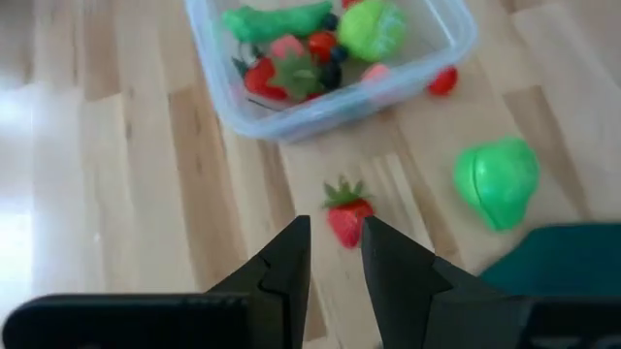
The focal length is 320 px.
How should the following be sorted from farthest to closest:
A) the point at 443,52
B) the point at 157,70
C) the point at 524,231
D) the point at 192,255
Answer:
the point at 157,70 → the point at 192,255 → the point at 524,231 → the point at 443,52

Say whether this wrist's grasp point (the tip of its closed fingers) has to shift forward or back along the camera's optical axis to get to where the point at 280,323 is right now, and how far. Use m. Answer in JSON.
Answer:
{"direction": "back", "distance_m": 0.059}

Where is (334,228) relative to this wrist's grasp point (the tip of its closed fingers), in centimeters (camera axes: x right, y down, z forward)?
(0.5, 1.6, 11.1)

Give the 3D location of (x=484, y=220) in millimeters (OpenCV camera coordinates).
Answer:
(121, 30, 220)

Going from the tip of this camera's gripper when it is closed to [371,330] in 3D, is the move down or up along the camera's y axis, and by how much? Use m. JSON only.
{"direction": "down", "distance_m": 0.083}

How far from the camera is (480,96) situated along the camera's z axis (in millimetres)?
248

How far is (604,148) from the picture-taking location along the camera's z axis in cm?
22.6

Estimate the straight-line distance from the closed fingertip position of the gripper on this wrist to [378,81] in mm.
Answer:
116

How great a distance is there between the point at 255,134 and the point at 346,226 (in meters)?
0.084

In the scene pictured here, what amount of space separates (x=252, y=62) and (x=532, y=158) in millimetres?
211

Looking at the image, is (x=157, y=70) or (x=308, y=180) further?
(x=157, y=70)

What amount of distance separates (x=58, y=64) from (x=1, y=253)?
0.186 metres

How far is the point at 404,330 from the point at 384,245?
0.020 metres

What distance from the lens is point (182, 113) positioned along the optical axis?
27.8 centimetres

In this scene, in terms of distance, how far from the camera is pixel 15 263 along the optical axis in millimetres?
255

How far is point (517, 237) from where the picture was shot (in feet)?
0.703

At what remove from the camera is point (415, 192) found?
0.232 meters

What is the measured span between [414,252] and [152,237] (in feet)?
0.757

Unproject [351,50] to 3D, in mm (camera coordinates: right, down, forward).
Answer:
(30, -98, 242)

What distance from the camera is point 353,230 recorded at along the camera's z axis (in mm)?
207

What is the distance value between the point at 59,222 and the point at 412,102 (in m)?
0.310

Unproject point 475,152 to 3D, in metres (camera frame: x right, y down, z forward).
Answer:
(0.106, -0.016, 0.204)

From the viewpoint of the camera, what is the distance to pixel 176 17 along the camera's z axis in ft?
1.030

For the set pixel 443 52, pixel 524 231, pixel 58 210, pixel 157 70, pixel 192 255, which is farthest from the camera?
pixel 157 70

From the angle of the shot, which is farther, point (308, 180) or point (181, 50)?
point (181, 50)

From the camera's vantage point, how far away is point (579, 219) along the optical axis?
21.3 centimetres

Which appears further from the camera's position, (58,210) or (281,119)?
(58,210)
